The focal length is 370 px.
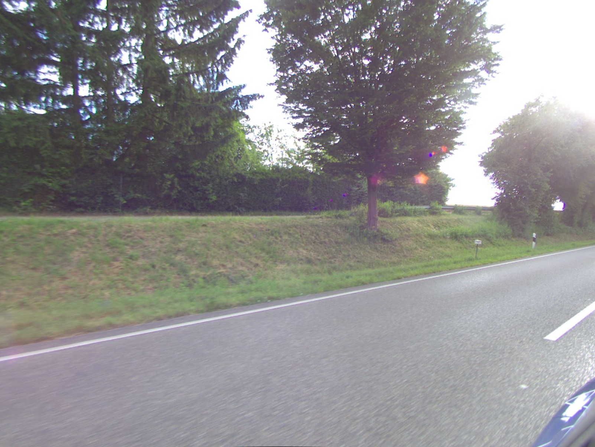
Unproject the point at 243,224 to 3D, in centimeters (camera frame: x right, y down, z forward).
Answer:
(-190, 2, 1286)

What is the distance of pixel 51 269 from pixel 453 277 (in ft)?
31.4

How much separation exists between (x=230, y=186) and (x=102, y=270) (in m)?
10.8

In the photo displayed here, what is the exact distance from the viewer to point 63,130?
14490 mm

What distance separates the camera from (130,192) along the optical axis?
1537 cm

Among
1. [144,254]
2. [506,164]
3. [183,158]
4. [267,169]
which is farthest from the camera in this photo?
[506,164]

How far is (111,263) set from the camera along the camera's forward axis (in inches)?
339

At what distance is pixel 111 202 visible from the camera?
1500cm

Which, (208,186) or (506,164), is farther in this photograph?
(506,164)

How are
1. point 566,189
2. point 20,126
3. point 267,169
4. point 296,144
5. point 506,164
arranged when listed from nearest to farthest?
point 20,126 < point 267,169 < point 296,144 < point 506,164 < point 566,189

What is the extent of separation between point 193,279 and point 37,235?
3781 mm

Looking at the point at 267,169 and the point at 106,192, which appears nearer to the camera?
the point at 106,192

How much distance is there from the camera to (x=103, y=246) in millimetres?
9046

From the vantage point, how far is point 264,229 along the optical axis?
517 inches

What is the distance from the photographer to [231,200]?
62.0 ft

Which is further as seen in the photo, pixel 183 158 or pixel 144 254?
pixel 183 158

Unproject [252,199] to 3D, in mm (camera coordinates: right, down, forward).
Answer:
(-2445, -1237, 19956)

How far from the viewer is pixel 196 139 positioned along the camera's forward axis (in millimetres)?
17812

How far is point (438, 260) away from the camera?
1409 cm

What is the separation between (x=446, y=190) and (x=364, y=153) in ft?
77.6

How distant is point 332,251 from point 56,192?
34.6ft

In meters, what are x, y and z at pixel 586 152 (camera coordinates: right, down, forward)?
(24.09, -5.72, 31.91)

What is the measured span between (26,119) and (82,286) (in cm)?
833
